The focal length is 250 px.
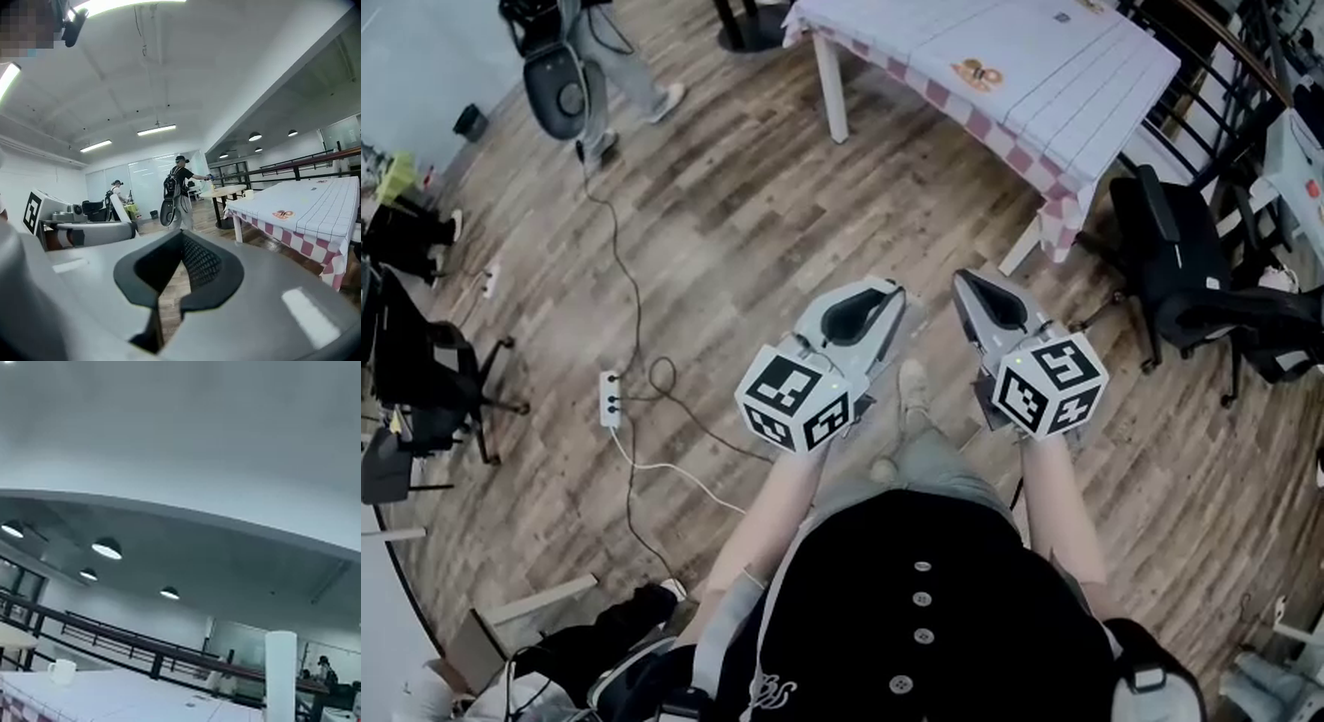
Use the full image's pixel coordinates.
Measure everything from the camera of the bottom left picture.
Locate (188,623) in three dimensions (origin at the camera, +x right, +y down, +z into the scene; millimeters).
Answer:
(146, 2169, 6569)

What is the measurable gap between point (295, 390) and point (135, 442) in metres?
1.761

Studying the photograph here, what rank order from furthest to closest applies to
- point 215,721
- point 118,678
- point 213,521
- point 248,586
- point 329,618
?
1. point 248,586
2. point 329,618
3. point 213,521
4. point 118,678
5. point 215,721

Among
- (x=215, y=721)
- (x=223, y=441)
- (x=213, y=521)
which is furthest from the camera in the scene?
(x=223, y=441)

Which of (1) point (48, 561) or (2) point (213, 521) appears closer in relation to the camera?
(2) point (213, 521)

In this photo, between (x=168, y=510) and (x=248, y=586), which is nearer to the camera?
(x=168, y=510)

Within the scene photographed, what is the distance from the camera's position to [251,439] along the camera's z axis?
2540 mm

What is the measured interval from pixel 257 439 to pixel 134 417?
4.978ft

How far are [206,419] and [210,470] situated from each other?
74.6 cm

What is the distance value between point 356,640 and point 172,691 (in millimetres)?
5680

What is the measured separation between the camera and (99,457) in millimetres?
2990

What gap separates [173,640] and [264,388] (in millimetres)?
5912

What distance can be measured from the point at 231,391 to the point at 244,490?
141.4 cm

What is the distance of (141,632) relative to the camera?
688.9 centimetres

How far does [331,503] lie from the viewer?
1.993 metres

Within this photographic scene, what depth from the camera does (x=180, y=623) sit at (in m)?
6.638

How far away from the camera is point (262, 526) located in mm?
2047

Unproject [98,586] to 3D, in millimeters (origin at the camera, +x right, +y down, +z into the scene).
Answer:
(-2535, 1254, 7911)

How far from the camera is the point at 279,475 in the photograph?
226.3cm

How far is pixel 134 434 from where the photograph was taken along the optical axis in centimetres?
301.5

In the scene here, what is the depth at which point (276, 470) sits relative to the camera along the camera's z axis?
229.8 centimetres

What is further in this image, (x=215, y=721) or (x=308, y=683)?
(x=308, y=683)

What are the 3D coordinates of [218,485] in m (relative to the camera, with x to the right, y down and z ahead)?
(0.327, -0.518, 2.362)
